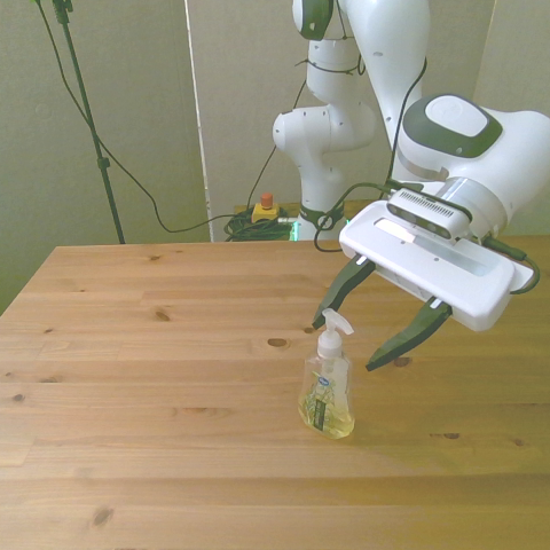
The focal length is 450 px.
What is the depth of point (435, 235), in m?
0.490
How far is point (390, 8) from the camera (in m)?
0.604
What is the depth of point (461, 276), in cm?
45.2
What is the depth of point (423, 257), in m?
0.484
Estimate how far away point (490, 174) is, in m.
0.484
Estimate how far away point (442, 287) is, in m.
0.453
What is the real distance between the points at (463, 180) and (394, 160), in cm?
11.7
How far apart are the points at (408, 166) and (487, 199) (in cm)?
11.4
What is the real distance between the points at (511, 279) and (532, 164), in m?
0.143
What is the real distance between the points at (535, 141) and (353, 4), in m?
0.337
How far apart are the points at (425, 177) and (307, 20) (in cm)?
39.9
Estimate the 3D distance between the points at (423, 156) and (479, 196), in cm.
8.5
